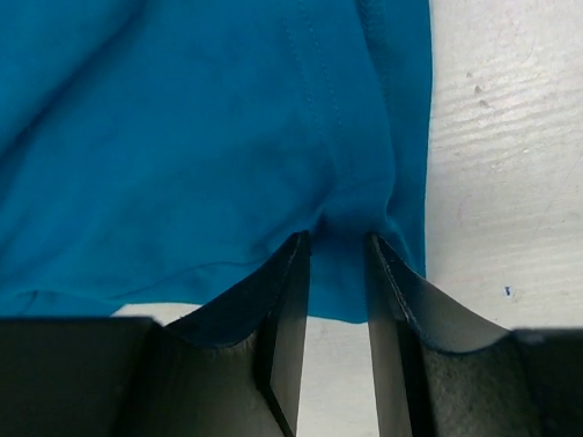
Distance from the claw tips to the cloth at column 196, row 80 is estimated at 7 cm.
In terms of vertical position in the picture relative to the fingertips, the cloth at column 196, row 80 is further up.
